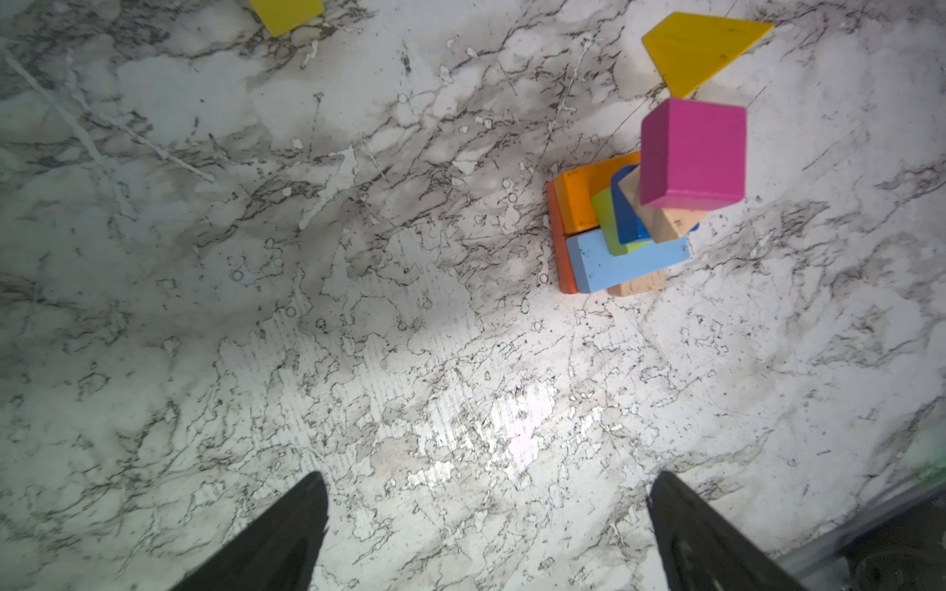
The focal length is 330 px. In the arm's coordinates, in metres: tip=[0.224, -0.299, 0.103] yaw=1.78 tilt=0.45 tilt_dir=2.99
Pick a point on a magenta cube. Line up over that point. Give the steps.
Magenta cube: pixel (691, 153)
Spot straight below the gripper: (453, 390)
Gap right in the image ≈ 0.071 m
Gap up in the image ≈ 0.095 m
Image right, in the arm's axes = (cos(yaw), sin(yaw)) = (cos(1.78), sin(1.78)) = (-0.208, 0.978)
Image up, in the arm's axes = (-sin(yaw), cos(yaw)) = (-0.978, -0.208)
Move = gap right × image right + gap up × image up = 0.071 × (-0.208, 0.978) + 0.095 × (-0.978, -0.208) = (-0.108, 0.050) m
Target = tip + move = (0.224, -0.299) + (-0.108, 0.050) = (0.116, -0.249) m
Length of the move = √((-0.108)² + 0.050²) = 0.119 m
Lined up already (within 0.02 m)? 0.119 ≥ 0.02, so no
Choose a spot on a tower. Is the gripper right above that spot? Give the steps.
Tower: pixel (627, 235)
Spot straight below the gripper: (453, 390)
Gap right in the image ≈ 0.072 m
Gap up in the image ≈ 0.076 m
Image right, in the arm's axes = (cos(yaw), sin(yaw)) = (cos(1.78), sin(1.78)) = (-0.208, 0.978)
Image up, in the arm's axes = (-sin(yaw), cos(yaw)) = (-0.978, -0.208)
Move = gap right × image right + gap up × image up = 0.072 × (-0.208, 0.978) + 0.076 × (-0.978, -0.208) = (-0.089, 0.055) m
Target = tip + move = (0.224, -0.299) + (-0.089, 0.055) = (0.135, -0.244) m
Length of the move = √((-0.089)² + 0.055²) = 0.105 m
Lined up (within 0.02 m)? 0.105 ≥ 0.02, so no
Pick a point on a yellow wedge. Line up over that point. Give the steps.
Yellow wedge: pixel (701, 48)
Spot straight below the gripper: (453, 390)
Gap right in the image ≈ 0.130 m
Gap up in the image ≈ 0.172 m
Image right, in the arm's axes = (cos(yaw), sin(yaw)) = (cos(1.78), sin(1.78)) = (-0.208, 0.978)
Image up, in the arm's axes = (-sin(yaw), cos(yaw)) = (-0.978, -0.208)
Move = gap right × image right + gap up × image up = 0.130 × (-0.208, 0.978) + 0.172 × (-0.978, -0.208) = (-0.195, 0.091) m
Target = tip + move = (0.224, -0.299) + (-0.195, 0.091) = (0.029, -0.208) m
Length of the move = √((-0.195)² + 0.091²) = 0.215 m
Lined up already (within 0.02 m)? 0.215 ≥ 0.02, so no
